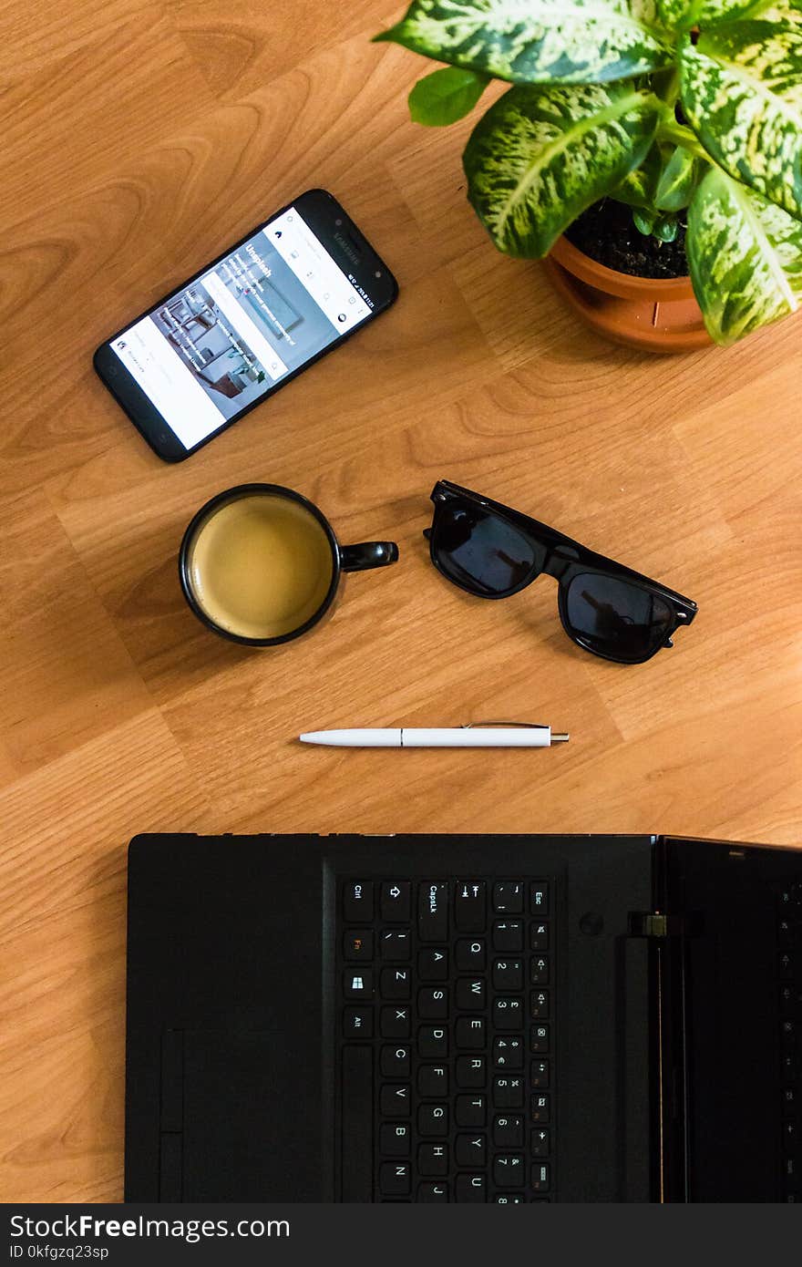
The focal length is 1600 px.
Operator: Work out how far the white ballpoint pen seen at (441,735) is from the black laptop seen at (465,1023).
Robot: It's about 143 mm.
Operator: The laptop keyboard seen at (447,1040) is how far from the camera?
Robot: 783 mm or so.
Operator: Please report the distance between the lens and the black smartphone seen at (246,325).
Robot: It's about 824 mm away.
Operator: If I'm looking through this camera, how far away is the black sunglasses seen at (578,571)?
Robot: I'd say 821 mm.
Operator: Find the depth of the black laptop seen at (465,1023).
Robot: 784 mm.
